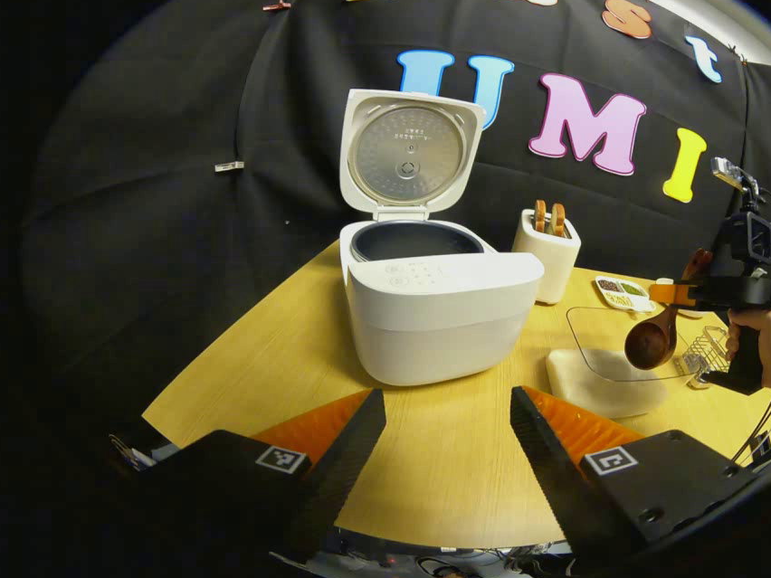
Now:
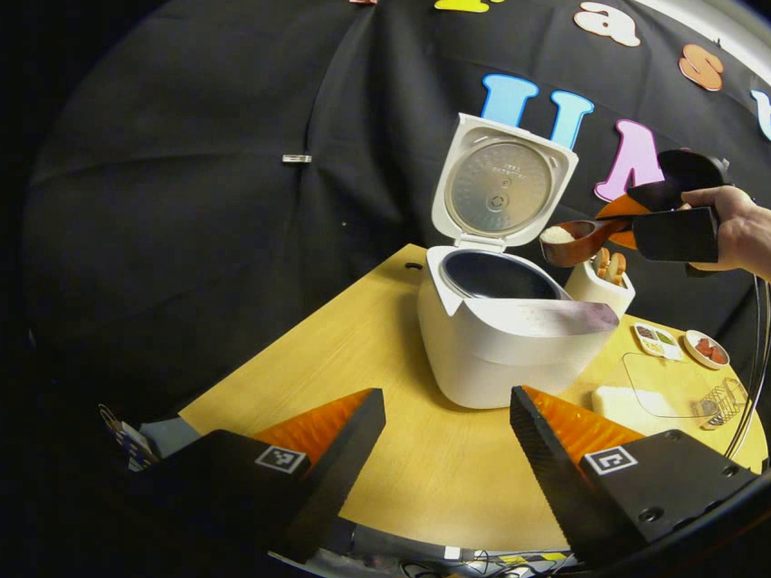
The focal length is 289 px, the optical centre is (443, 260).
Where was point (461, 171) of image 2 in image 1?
[362, 143]
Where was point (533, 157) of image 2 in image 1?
[436, 118]
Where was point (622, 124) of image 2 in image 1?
[547, 78]
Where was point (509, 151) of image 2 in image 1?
[409, 115]
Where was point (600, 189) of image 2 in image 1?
[534, 144]
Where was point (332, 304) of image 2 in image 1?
[268, 298]
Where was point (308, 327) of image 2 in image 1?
[244, 323]
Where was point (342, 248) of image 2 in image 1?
[289, 246]
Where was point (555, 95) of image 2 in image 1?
[472, 60]
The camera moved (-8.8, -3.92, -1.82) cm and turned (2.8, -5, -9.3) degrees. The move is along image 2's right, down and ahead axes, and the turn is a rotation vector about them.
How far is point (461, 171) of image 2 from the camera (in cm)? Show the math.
Same point in image 1: (362, 143)
Lens distortion: too large to triangulate
Depth by eye ≈ 44.7 cm
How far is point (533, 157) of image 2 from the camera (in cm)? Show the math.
Same point in image 1: (436, 118)
Lens distortion: too large to triangulate
Depth by eye ≈ 45.1 cm
